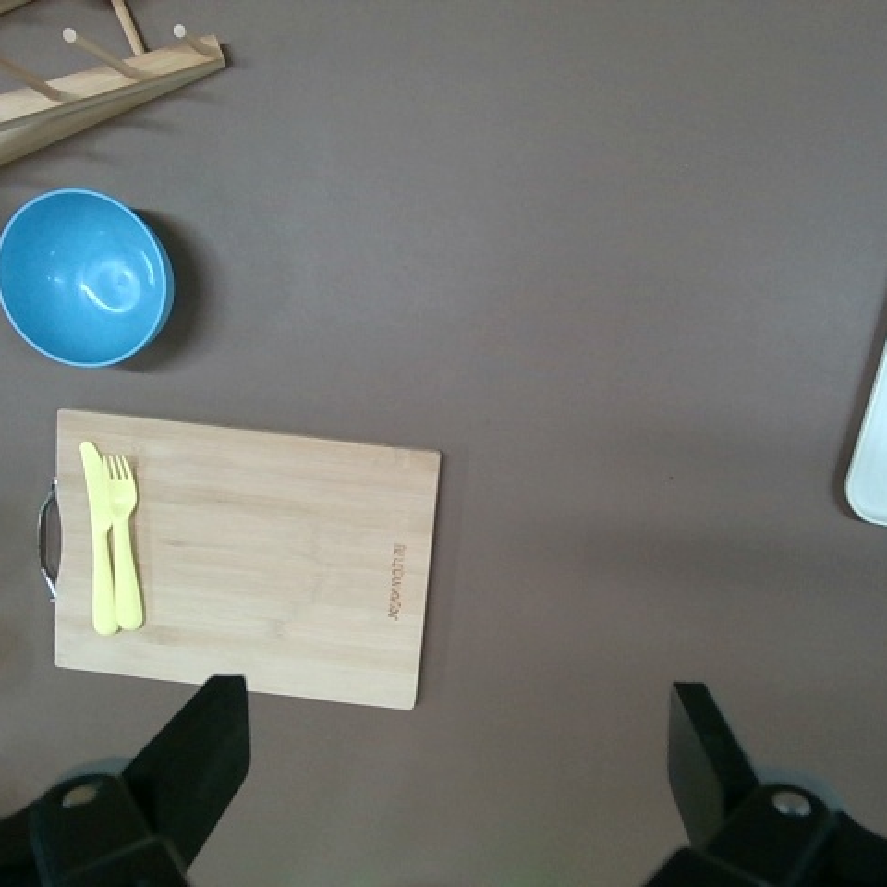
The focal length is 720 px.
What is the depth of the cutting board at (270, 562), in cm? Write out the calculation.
Real size ≈ 32.5 cm
Edges: (62, 539), (427, 581)
Size in the image = √((427 - 62)² + (581 - 539)²) = 367 px
Depth = focal length × real size / size in the image = 720 × 32.5 / 367 = 63.8 cm
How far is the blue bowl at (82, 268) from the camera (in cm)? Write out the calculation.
Real size ≈ 13.1 cm
Edges: (23, 337), (139, 220)
Size in the image = √((139 - 23)² + (337 - 220)²) = 165 px
Depth = focal length × real size / size in the image = 720 × 13.1 / 165 = 57.2 cm
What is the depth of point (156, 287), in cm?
58.4
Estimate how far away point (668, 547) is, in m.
0.64
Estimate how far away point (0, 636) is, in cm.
65.3
